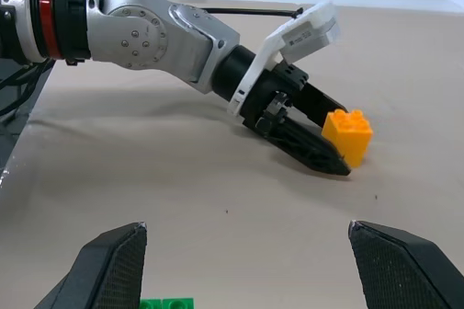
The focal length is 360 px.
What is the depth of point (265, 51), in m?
0.289
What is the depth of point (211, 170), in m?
0.303
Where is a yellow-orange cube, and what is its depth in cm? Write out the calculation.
Position in the image: (348, 130)
Edges: (332, 112), (365, 150)
Span in the image = √((365 − 332)² + (150 − 112)²) = 50 px
Physical span ≈ 4.3 cm
Distance = focal length × physical span ÷ span in the image = 360 × 4.3 ÷ 50 = 31.0 cm
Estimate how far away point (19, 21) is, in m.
0.269
